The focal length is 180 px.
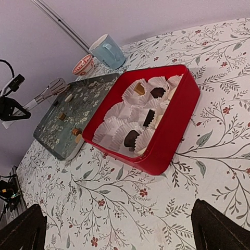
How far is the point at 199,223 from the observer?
8.9 cm

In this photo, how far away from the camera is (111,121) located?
37.4 cm

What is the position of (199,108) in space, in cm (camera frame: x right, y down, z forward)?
(12.7, -2.8, 28.3)

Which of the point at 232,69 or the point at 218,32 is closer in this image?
the point at 232,69

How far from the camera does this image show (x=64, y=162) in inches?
17.92

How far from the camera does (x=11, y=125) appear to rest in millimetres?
720

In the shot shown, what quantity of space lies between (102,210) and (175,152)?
16.1 cm

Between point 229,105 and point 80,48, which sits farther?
point 80,48

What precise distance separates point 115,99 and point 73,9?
565 millimetres

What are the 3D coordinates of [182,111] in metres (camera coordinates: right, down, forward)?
(0.088, -0.020, 0.265)

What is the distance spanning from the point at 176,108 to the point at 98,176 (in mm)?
201

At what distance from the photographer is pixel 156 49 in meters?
0.497

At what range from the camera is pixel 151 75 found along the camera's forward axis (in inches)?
14.22

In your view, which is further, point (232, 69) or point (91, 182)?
point (91, 182)

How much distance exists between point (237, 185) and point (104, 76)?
1.693 ft

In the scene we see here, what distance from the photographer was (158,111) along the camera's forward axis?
306mm

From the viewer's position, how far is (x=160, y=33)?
0.568 m

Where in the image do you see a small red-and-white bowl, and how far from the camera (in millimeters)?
(83, 64), 732 millimeters
